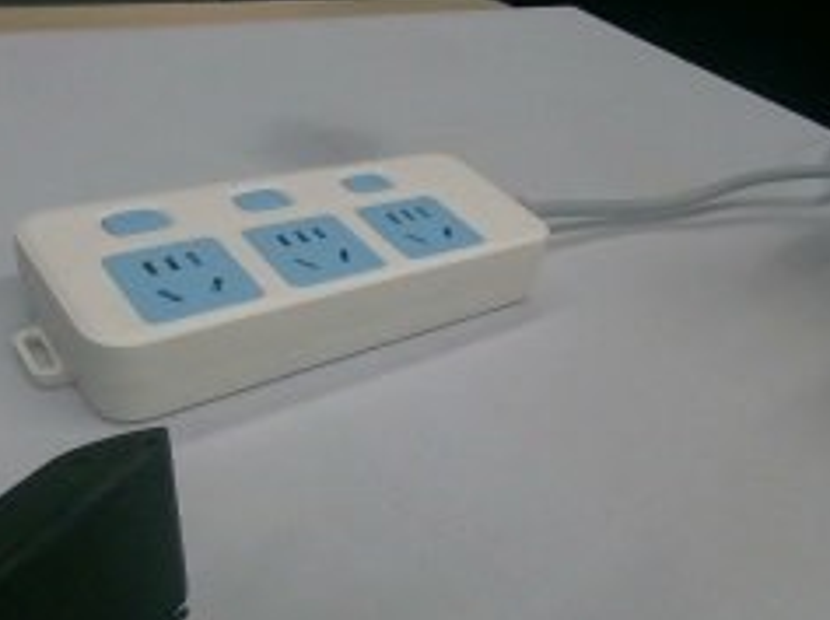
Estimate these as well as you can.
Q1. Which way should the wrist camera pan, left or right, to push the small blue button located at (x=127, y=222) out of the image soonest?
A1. right

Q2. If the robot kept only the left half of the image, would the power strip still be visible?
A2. yes

